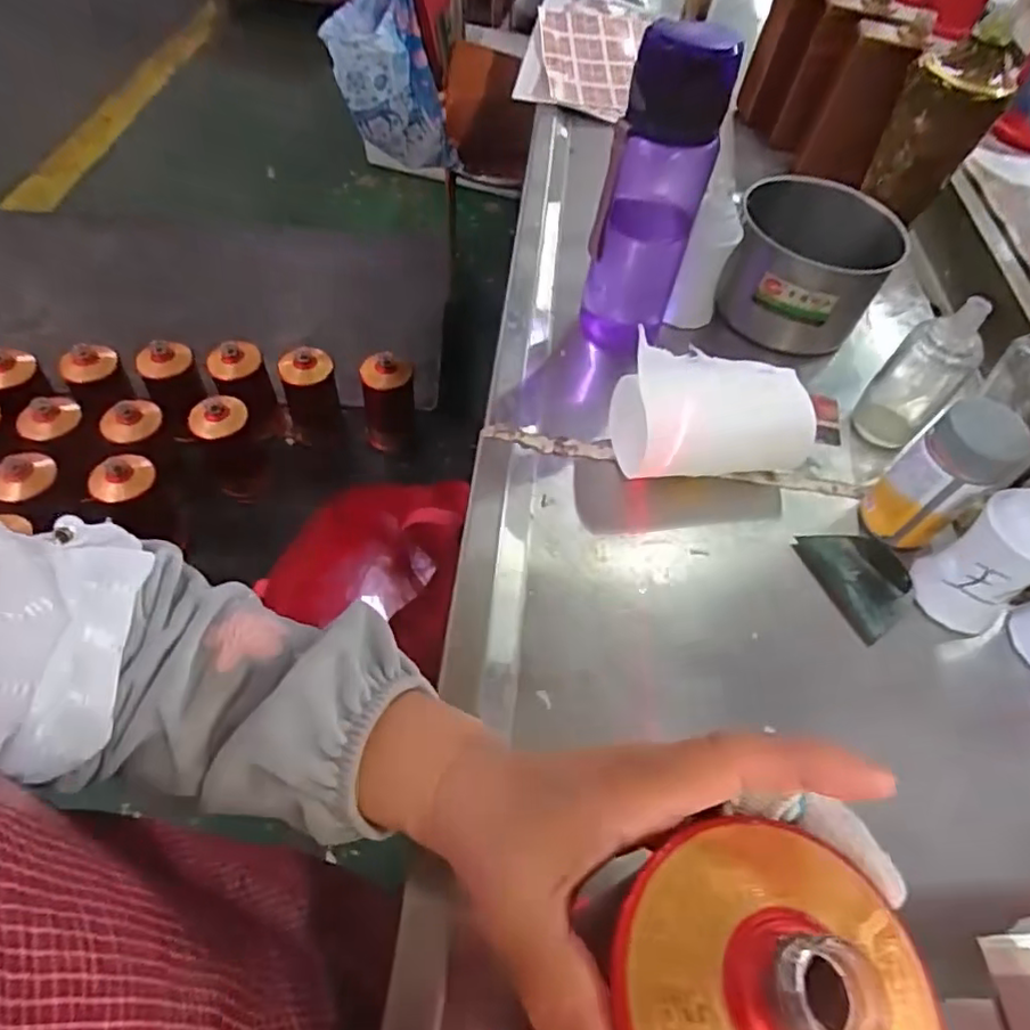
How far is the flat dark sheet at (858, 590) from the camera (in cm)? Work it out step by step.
Edges: (795, 536), (876, 642)
Real size ≈ 9.2 cm
Size in pixels = sqrt((876 - 795)^2 + (642 - 536)^2) = 133 px
Focal length ≈ 680 px
Distance from the camera = focal length * real size / size in pixels = 680 * 9.2 / 133 = 47.0 cm
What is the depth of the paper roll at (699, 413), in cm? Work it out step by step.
Edges: (608, 409), (814, 409)
Real size ≈ 15.4 cm
Size in pixels = 814 - 608 = 206 px
Distance from the camera = focal length * real size / size in pixels = 680 * 15.4 / 206 = 50.8 cm
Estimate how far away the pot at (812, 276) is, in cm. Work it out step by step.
Edges: (836, 183), (788, 355)
Real size ≈ 15.7 cm
Size in pixels = sqrt((836 - 788)^2 + (355 - 183)^2) = 179 px
Distance from the camera = focal length * real size / size in pixels = 680 * 15.7 / 179 = 59.6 cm
